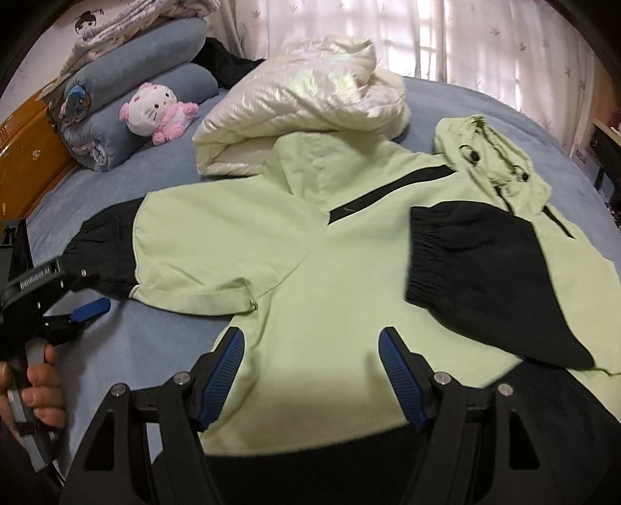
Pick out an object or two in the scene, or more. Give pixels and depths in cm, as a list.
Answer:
- pale green jacket [330,272]: 19.0 cm
- blue bed [128,183]: 37.0 cm

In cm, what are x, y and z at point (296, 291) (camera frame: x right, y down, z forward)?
(-1.2, 1.8, 17.9)

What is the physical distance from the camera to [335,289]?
18.1cm

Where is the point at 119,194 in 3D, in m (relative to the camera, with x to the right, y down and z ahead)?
(-0.392, -0.148, 0.347)

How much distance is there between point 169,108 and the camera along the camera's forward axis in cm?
45.1

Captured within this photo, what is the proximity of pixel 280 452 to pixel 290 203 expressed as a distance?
21.8 centimetres

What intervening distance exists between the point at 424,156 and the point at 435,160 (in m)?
0.017

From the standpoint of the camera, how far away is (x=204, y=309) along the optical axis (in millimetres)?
173

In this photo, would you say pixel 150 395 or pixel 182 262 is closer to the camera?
pixel 150 395

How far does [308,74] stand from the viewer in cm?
21.3

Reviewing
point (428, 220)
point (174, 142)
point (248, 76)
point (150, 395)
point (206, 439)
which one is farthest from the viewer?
point (174, 142)

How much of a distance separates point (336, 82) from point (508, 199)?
0.281 m

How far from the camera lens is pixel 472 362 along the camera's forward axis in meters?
0.136

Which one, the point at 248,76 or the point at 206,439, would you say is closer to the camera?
the point at 206,439

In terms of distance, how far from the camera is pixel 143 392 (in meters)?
0.061

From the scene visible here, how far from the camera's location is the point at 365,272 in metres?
0.191

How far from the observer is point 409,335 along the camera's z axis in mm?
157

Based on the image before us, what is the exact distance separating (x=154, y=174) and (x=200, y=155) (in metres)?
0.161
